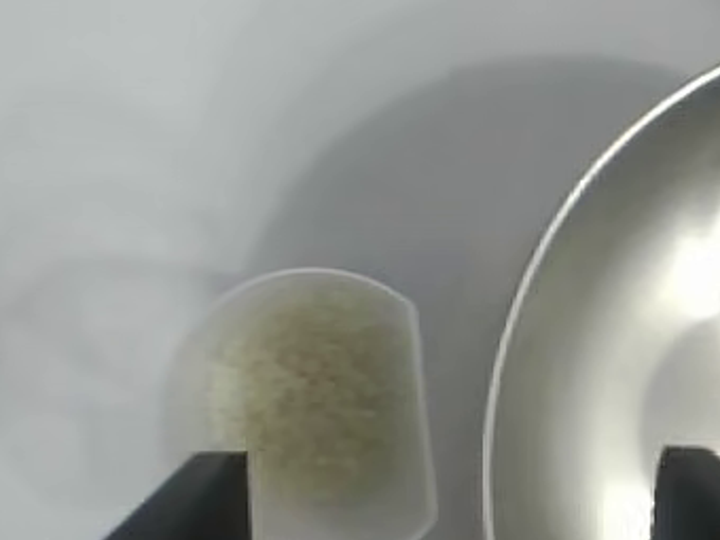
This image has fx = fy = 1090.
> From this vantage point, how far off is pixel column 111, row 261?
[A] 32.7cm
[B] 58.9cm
[A] 32.7cm
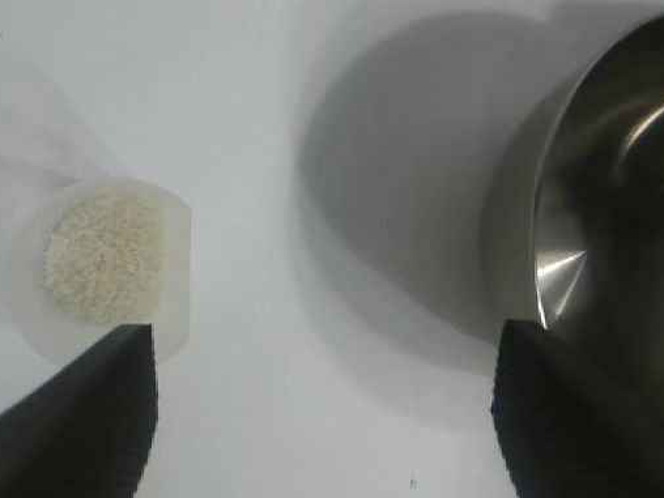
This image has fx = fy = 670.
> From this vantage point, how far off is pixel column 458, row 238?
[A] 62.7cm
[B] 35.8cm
[B] 35.8cm
